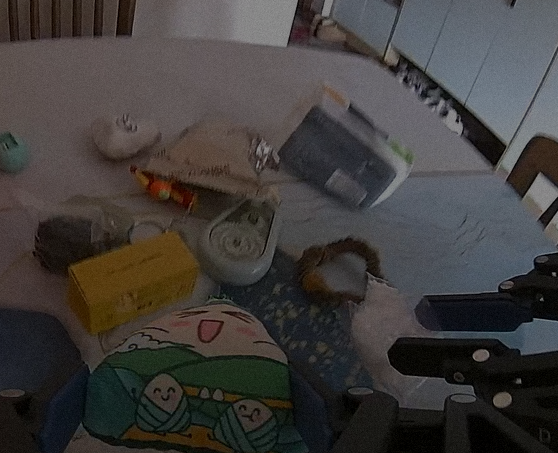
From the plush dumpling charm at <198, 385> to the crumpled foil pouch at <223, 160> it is 225 mm.
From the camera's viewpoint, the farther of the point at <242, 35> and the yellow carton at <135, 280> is the point at <242, 35>.
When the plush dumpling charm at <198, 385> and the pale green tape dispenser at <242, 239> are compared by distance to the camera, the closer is the plush dumpling charm.
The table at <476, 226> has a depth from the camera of 440 mm.
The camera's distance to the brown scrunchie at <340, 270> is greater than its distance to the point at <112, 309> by 100 mm.
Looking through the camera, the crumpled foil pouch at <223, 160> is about 336 mm away.
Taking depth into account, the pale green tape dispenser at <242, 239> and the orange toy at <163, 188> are 68 mm apart.
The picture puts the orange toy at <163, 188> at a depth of 330 mm.
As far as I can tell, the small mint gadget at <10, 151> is 314 mm from the camera.
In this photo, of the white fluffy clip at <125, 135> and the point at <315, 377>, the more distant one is the white fluffy clip at <125, 135>.
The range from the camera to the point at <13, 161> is 318 mm.
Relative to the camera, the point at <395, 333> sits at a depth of 218 mm.
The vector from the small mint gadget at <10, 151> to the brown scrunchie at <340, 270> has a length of 264 mm.
